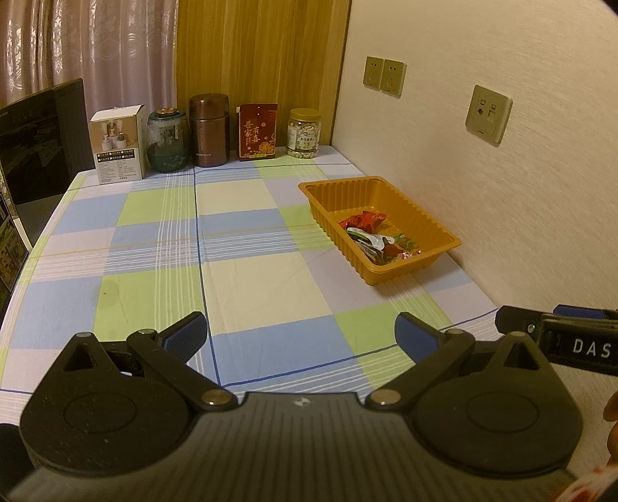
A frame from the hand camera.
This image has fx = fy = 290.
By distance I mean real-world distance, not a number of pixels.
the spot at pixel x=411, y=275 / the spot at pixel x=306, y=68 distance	0.681m
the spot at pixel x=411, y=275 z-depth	0.486m
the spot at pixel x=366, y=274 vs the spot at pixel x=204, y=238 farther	the spot at pixel x=204, y=238
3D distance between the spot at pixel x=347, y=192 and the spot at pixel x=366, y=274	0.239m
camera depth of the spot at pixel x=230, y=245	0.512m
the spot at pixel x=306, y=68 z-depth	0.770m
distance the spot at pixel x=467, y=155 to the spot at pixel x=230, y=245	0.474m
